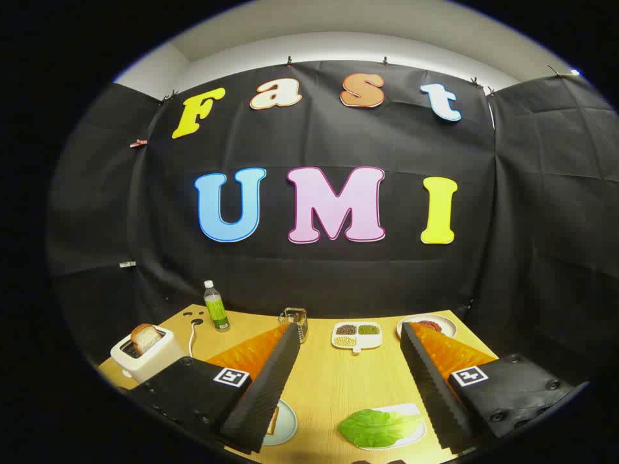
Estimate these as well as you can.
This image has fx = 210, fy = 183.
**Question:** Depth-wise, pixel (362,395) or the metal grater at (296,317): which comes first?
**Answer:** pixel (362,395)

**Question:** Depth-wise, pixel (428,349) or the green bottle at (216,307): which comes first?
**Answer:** pixel (428,349)

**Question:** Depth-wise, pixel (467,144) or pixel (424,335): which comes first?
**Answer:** pixel (424,335)

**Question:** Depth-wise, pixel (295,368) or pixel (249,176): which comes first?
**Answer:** pixel (295,368)

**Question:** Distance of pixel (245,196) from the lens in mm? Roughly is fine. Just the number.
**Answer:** 808

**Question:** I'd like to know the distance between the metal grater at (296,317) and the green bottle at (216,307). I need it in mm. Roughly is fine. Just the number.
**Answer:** 283

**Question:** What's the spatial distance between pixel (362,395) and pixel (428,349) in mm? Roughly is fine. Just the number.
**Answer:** 410

